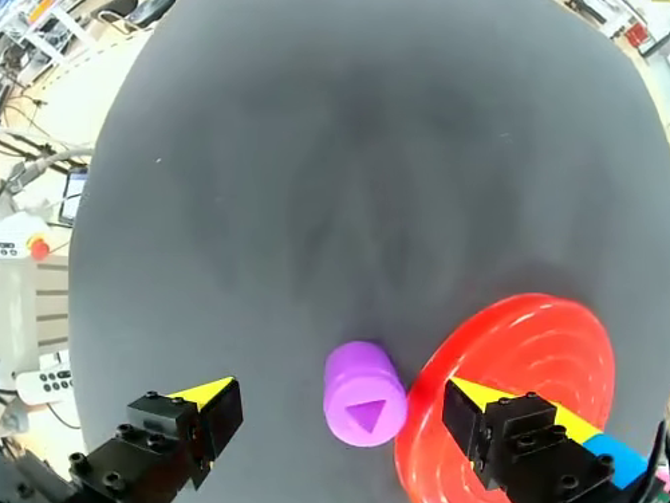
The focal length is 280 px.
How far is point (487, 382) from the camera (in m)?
0.123
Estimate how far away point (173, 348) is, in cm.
14.4
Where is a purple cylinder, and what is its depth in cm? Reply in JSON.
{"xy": [363, 392], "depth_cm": 9.1}
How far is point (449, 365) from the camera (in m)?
0.129
